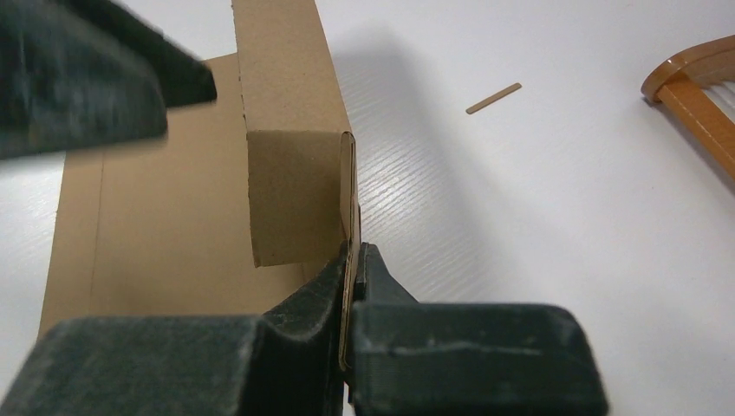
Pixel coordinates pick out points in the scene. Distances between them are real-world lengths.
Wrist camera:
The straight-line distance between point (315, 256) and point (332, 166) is 0.04 m.
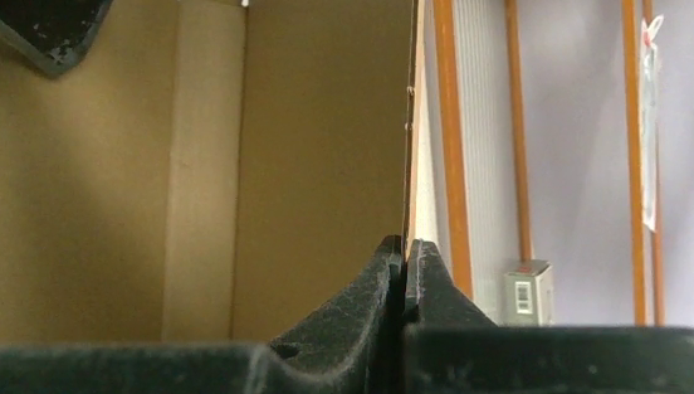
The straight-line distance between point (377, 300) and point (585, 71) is 0.55 m.
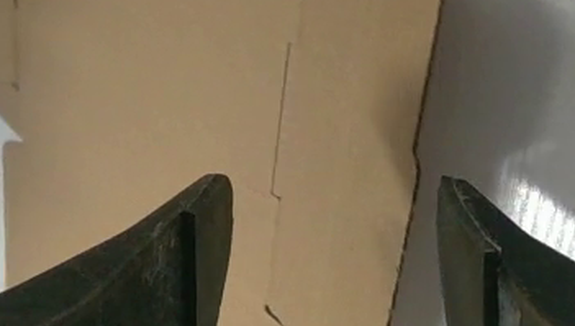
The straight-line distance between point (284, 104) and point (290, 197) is 0.03 m.
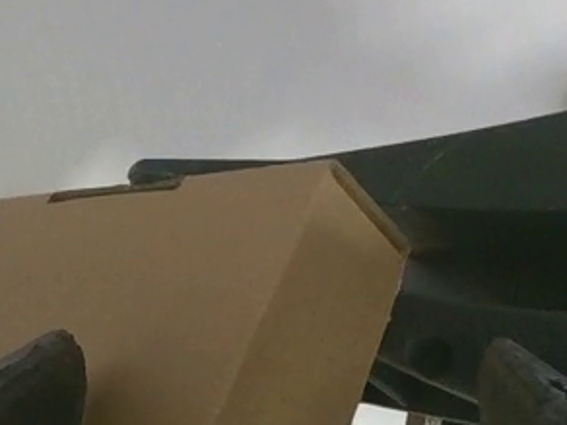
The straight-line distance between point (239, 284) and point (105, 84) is 0.15 m.
